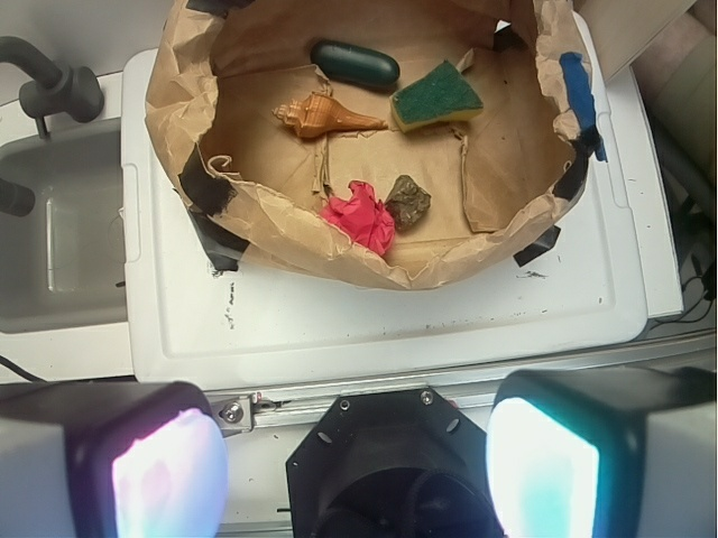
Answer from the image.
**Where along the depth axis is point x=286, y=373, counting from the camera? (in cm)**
Estimated at 27.5 cm.

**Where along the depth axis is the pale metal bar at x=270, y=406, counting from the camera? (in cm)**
Estimated at 27.4 cm.

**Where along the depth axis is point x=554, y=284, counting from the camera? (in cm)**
Estimated at 27.5 cm.

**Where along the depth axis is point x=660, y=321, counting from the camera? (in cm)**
Estimated at 27.1 cm.

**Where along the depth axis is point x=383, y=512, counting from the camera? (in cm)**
Estimated at 18.6 cm.

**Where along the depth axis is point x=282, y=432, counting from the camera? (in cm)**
Estimated at 30.1 cm.

